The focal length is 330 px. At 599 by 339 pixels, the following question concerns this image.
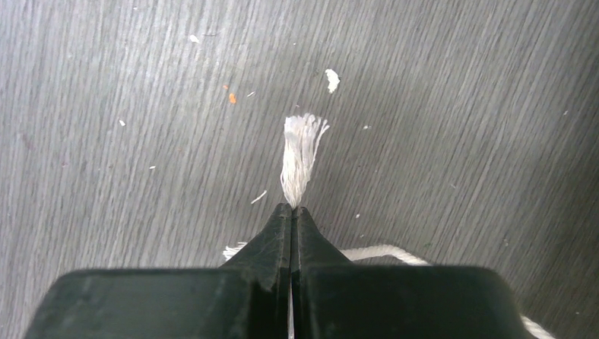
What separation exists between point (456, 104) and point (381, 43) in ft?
0.155

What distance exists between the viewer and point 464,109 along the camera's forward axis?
15.9 cm

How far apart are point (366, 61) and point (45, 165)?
0.154 meters

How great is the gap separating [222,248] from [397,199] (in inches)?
3.64

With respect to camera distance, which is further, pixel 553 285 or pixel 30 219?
pixel 553 285

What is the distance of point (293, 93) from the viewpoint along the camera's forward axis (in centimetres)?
15.1

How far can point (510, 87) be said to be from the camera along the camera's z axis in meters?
0.159

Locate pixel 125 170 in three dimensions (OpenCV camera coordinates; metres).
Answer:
(-0.081, 0.001, 0.152)

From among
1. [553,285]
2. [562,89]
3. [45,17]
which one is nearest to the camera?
[45,17]

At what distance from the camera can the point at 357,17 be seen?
14.6 cm

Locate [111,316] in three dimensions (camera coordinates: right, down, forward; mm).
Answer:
(-18, 14, 31)

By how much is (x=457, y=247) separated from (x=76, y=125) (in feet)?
0.650

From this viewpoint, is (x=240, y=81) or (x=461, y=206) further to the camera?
(x=461, y=206)

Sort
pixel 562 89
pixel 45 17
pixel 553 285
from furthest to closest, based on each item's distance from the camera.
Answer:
pixel 553 285 → pixel 562 89 → pixel 45 17

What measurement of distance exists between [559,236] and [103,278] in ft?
0.731

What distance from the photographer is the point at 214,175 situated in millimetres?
156

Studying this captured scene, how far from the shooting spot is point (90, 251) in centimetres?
15.9

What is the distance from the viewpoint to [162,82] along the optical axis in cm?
14.5

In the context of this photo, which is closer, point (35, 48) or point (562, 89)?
point (35, 48)

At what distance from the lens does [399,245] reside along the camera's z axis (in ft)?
0.569

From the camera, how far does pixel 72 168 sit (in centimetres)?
15.0

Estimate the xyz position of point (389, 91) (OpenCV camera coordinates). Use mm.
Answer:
(42, -36, 154)

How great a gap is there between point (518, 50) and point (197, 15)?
0.148m
